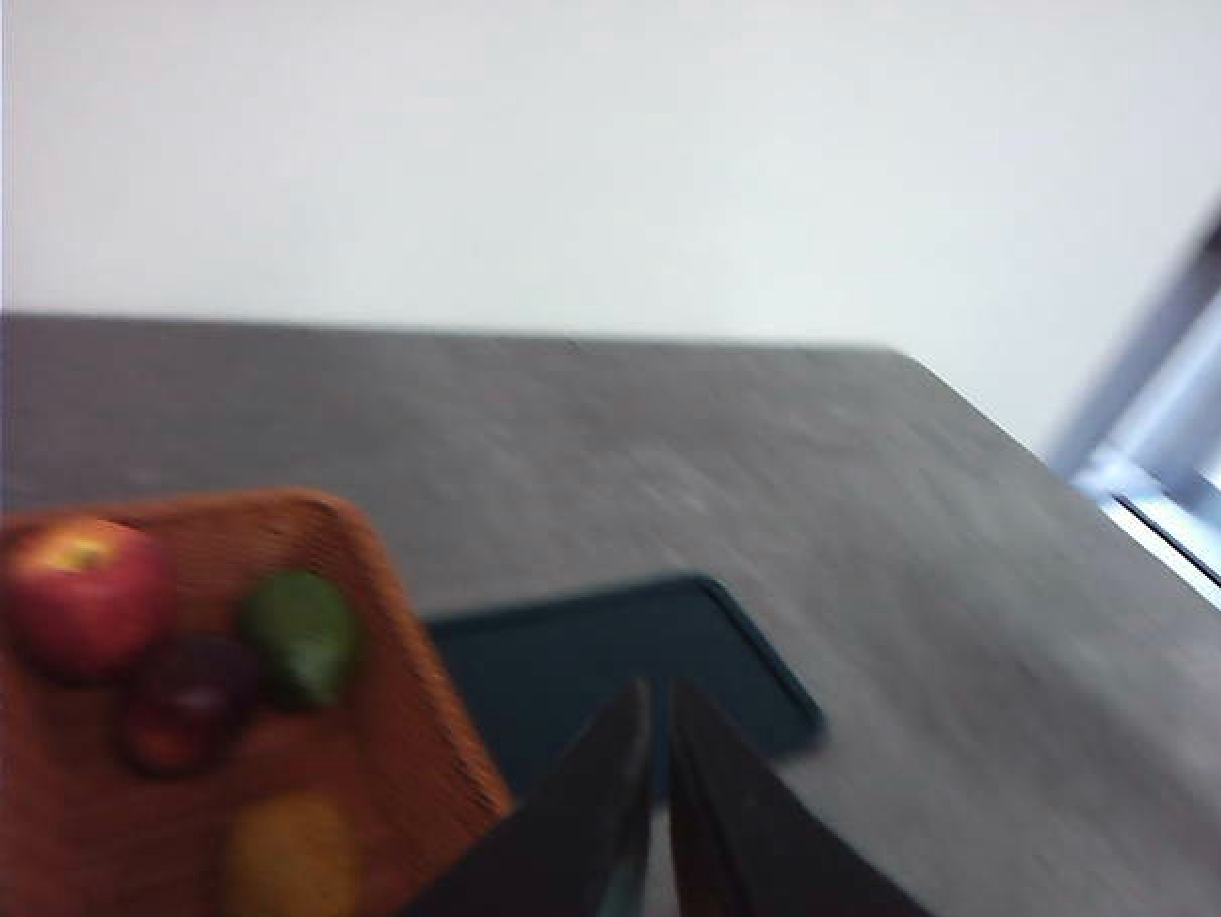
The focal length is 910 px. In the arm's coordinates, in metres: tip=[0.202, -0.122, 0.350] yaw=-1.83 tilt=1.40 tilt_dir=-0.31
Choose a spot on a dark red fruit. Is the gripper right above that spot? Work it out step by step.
Dark red fruit: pixel (194, 686)
Spot straight below the gripper: below the image
Offset right in the image ≈ -0.139 m
Offset up in the image ≈ 0.211 m
Image right, in the arm's axes = (cos(yaw), sin(yaw)) = (cos(-1.83), sin(-1.83)) = (-0.256, -0.967)
Image up, in the arm's axes = (-sin(yaw), cos(yaw)) = (0.967, -0.256)
Move = offset right × image right + offset up × image up = -0.139 × (-0.256, -0.967) + 0.211 × (0.967, -0.256) = (0.240, 0.080) m
Goal = tip + move = (0.202, -0.122) + (0.240, 0.080) = (0.442, -0.042) m
Distance to move = √(0.240² + 0.080²) = 0.253 m
Lined up (within 0.02 m)? 0.253 ≥ 0.02, so no
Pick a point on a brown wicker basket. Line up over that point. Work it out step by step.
Brown wicker basket: pixel (109, 851)
Spot straight below the gripper: below the image
Offset right in the image ≈ -0.151 m
Offset up in the image ≈ 0.164 m
Image right, in the arm's axes = (cos(yaw), sin(yaw)) = (cos(-1.83), sin(-1.83)) = (-0.256, -0.967)
Image up, in the arm's axes = (-sin(yaw), cos(yaw)) = (0.967, -0.256)
Move = offset right × image right + offset up × image up = -0.151 × (-0.256, -0.967) + 0.164 × (0.967, -0.256) = (0.197, 0.104) m
Goal = tip + move = (0.202, -0.122) + (0.197, 0.104) = (0.399, -0.018) m
Distance to move = √(0.197² + 0.104²) = 0.223 m
Already lined up (within 0.02 m)? 0.223 ≥ 0.02, so no
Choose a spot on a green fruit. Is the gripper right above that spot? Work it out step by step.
Green fruit: pixel (297, 619)
Spot straight below the gripper: below the image
Offset right in the image ≈ -0.113 m
Offset up in the image ≈ 0.267 m
Image right, in the arm's axes = (cos(yaw), sin(yaw)) = (cos(-1.83), sin(-1.83)) = (-0.256, -0.967)
Image up, in the arm's axes = (-sin(yaw), cos(yaw)) = (0.967, -0.256)
Move = offset right × image right + offset up × image up = -0.113 × (-0.256, -0.967) + 0.267 × (0.967, -0.256) = (0.287, 0.041) m
Goal = tip + move = (0.202, -0.122) + (0.287, 0.041) = (0.489, -0.081) m
Distance to move = √(0.287² + 0.041²) = 0.290 m
Lined up (within 0.02 m)? 0.290 ≥ 0.02, so no
